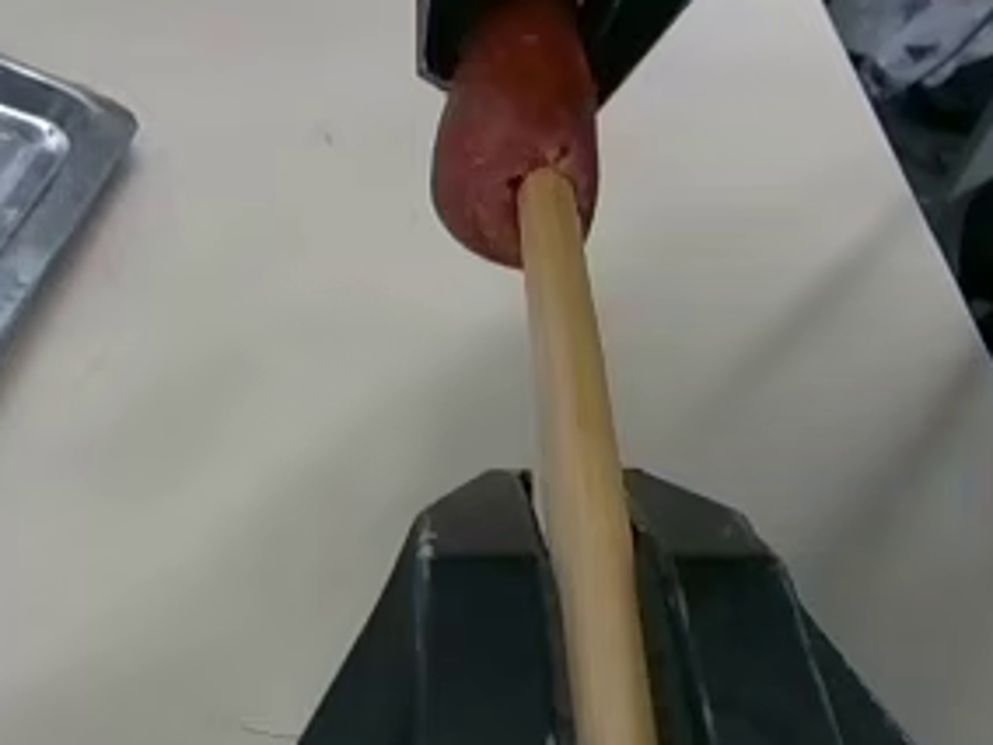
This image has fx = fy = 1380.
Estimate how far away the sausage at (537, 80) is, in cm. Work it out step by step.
Physical span: about 1.3 cm
Endpoints: (452, 80), (592, 80)
Span in the image = 592 - 452 = 140 px
Depth = focal length * physical span / span in the image = 1380 * 1.3 / 140 = 12.8 cm
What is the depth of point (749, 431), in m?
0.26
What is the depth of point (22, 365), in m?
0.22
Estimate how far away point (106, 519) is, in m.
0.20
